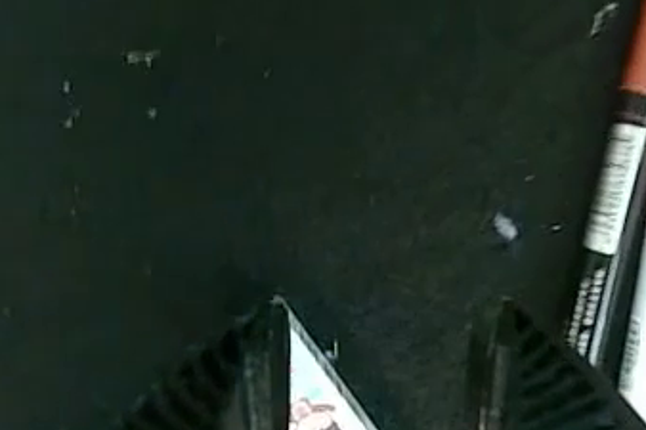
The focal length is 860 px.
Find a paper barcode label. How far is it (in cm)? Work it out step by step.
Pixel: (625, 146)
Opposite edges: (598, 253), (631, 125)
Size in the image = √((631 − 598)² + (253 − 125)²) = 132 px
True size ≈ 3.0 cm
Distance = focal length × true size ÷ size in the image = 860 × 3.0 ÷ 132 = 19.5 cm
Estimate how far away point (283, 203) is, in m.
0.194
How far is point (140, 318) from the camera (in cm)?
19.3
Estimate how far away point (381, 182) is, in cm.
19.7
